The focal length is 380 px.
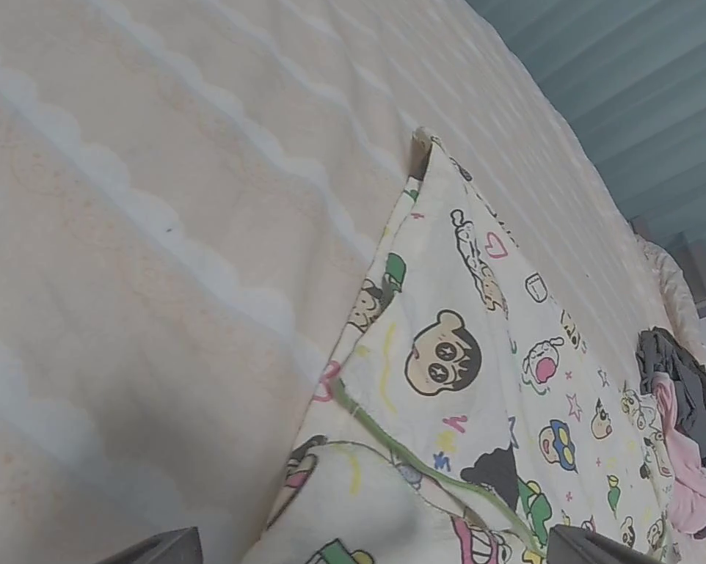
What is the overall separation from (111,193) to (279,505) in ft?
0.41

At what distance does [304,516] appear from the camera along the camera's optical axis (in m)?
0.10

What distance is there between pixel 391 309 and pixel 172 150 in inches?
4.67

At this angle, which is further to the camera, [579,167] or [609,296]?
[579,167]

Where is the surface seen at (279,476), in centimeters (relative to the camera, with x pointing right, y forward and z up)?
(-2.6, 11.9, -6.6)

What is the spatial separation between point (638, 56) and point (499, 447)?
152.1cm

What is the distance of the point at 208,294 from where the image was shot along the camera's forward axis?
13.6 cm

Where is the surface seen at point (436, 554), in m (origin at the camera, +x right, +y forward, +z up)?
(0.033, 0.126, -0.109)

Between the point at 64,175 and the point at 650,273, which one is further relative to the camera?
the point at 650,273

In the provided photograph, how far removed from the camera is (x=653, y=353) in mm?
543

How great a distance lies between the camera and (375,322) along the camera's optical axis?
170mm

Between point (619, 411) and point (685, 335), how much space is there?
2.818ft

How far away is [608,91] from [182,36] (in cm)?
149.1

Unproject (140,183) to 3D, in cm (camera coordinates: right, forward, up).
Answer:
(-8.2, 13.7, 4.0)

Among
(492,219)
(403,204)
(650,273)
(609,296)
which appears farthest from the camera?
(650,273)

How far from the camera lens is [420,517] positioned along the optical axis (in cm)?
13.1

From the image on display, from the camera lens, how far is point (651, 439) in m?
0.37

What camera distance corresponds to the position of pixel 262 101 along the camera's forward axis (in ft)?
0.66

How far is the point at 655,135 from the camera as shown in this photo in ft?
3.81

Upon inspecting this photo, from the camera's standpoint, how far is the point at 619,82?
1.11 meters

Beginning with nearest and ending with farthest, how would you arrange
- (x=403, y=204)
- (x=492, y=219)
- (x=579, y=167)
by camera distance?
1. (x=403, y=204)
2. (x=492, y=219)
3. (x=579, y=167)

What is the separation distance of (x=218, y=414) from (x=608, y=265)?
726mm

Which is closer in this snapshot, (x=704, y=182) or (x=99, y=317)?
(x=99, y=317)
